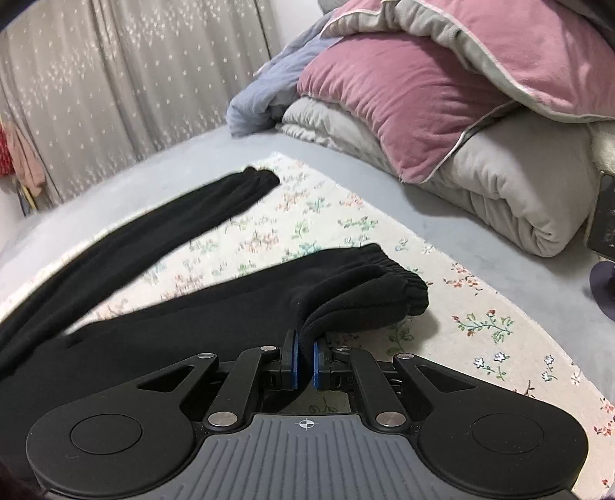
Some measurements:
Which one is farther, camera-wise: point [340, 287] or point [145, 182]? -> point [145, 182]
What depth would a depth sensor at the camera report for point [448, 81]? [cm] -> 25.1 cm
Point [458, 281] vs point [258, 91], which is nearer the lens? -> point [458, 281]
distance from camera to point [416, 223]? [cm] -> 31.9 cm
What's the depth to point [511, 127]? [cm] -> 24.6 cm
